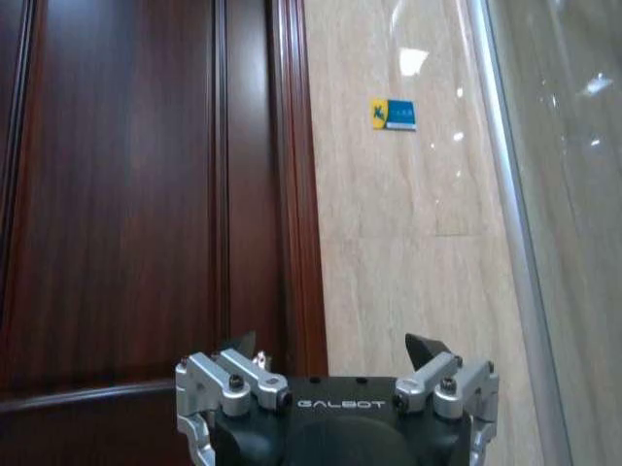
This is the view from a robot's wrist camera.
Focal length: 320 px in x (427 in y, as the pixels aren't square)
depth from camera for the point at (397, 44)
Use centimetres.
The camera is 85cm from the point at (397, 44).
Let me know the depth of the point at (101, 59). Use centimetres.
Looks like 75cm.
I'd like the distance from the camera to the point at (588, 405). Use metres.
Maybe 0.65m.
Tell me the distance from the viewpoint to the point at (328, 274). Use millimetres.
It's 674mm away.
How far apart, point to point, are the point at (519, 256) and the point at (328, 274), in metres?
Around 0.49m, point to point.
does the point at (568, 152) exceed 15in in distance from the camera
yes
